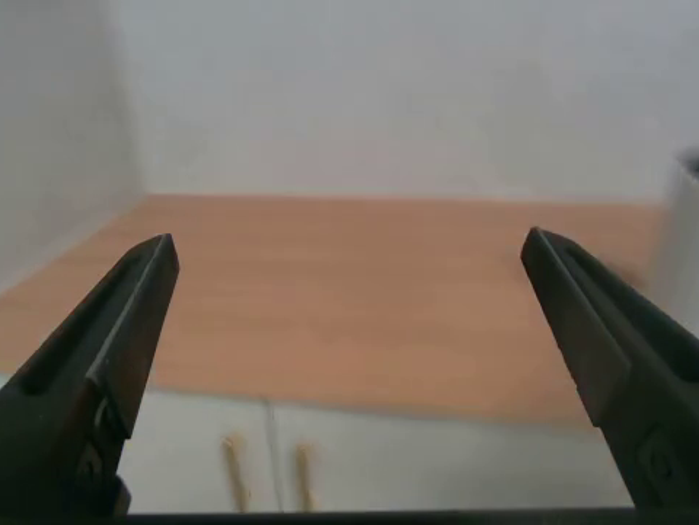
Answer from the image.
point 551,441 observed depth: 48.1 centimeters
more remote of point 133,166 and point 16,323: Point 133,166
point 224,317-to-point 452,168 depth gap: 41.1 centimeters
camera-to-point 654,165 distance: 94.9 centimeters
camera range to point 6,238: 68.6 centimeters
